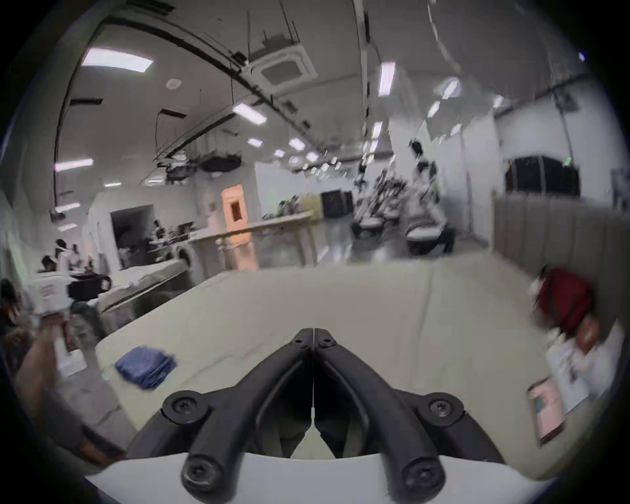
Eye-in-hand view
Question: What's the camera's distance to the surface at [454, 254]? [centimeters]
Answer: 205.8 cm

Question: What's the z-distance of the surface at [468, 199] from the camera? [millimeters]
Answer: 2421 mm

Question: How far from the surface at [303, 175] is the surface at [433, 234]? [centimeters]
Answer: 744.2 cm

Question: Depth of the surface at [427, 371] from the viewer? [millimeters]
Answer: 319 mm

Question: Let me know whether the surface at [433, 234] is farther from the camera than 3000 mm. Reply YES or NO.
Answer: NO

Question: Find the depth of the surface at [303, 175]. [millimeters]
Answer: 8375 mm

